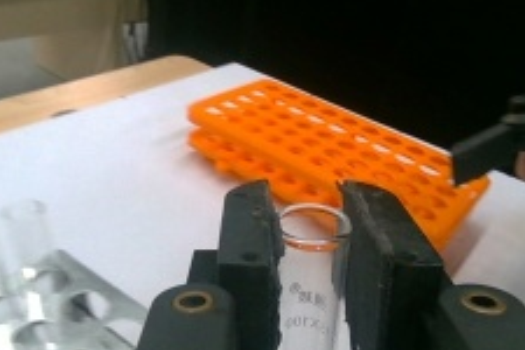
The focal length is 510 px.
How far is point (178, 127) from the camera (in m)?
0.513
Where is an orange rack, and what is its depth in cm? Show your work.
Location: (274, 134)
Endpoints: (194, 105), (463, 217)
Apparent size = √((463 - 194)² + (217 - 105)²) = 291 px
True size ≈ 24.2 cm
Depth = focal length · true size / apparent size = 510 · 24.2 / 291 = 42.4 cm
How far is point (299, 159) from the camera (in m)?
0.398
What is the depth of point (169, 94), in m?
0.575
